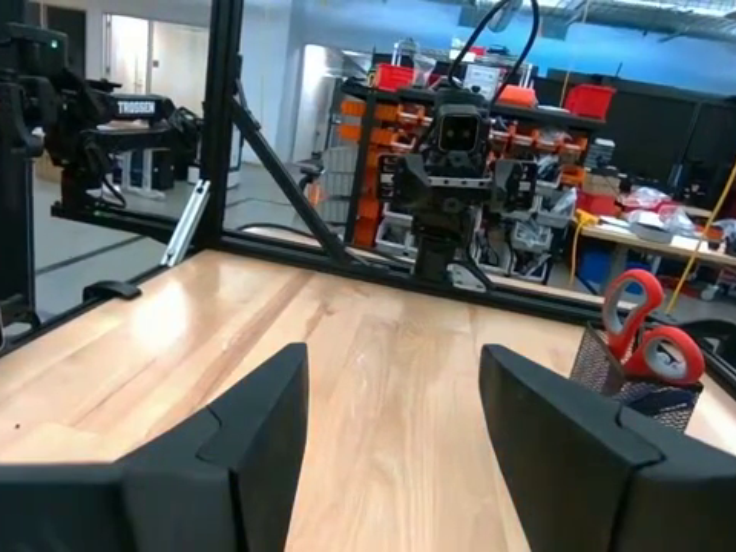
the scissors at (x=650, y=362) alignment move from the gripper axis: right: 19.8 centimetres, down: 11.6 centimetres
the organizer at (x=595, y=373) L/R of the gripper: right
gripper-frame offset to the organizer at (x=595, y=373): right: 19.3 centimetres, down: 15.8 centimetres, forward: 25.3 centimetres
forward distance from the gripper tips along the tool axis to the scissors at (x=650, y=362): 19.9 centimetres
